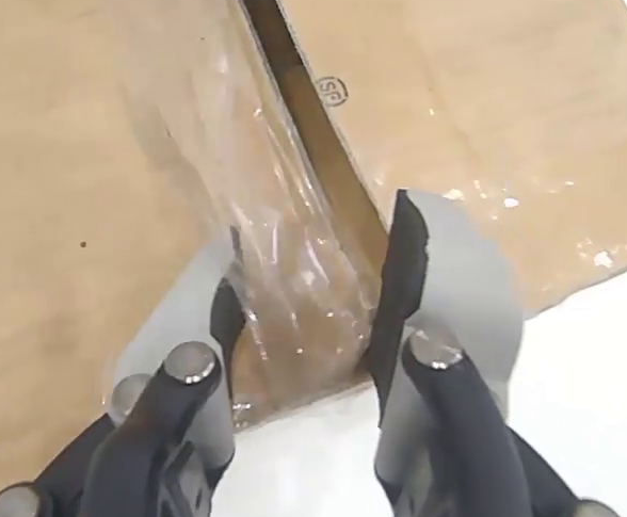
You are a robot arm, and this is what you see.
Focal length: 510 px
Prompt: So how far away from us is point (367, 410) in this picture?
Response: Point (367, 410) sits about 0.298 meters away.

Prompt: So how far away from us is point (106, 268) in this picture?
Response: Point (106, 268) sits about 0.129 meters away.

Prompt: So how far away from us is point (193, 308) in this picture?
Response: Point (193, 308) sits about 0.101 meters away.

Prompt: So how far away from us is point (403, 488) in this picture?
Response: Point (403, 488) sits about 0.083 meters away.

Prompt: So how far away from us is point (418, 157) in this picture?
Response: Point (418, 157) sits about 0.143 meters away.

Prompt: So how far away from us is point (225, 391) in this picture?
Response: Point (225, 391) sits about 0.087 meters away.

